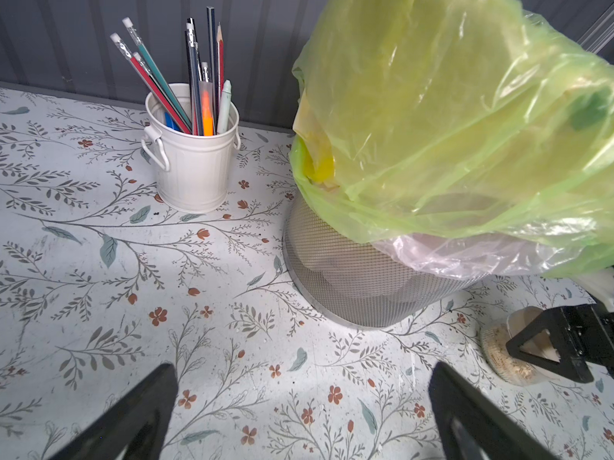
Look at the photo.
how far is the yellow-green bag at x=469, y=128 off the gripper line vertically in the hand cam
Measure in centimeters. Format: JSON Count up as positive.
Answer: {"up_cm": 7.4}
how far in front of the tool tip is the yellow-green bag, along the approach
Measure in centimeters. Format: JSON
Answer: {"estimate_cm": 5.5}
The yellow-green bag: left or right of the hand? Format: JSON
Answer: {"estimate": "right"}
